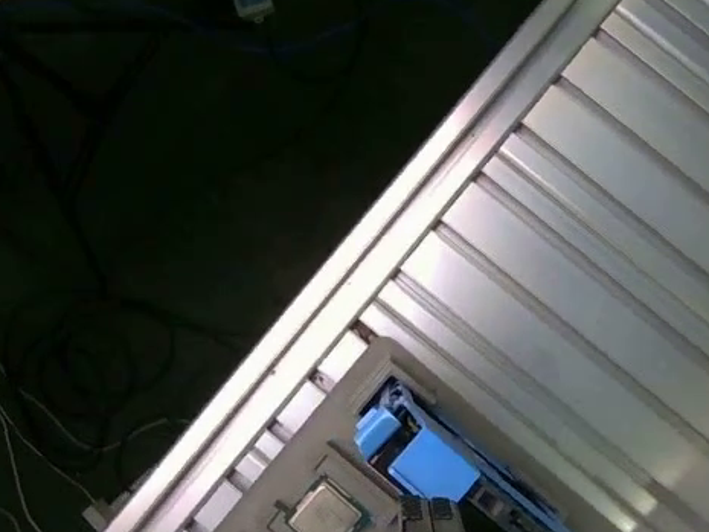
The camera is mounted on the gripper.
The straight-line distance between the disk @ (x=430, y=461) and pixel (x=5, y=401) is 1.288 m.
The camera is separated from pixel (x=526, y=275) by 0.366 m.
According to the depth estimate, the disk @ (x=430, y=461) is 0.206 m from the camera.
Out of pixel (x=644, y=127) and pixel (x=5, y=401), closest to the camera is pixel (x=644, y=127).
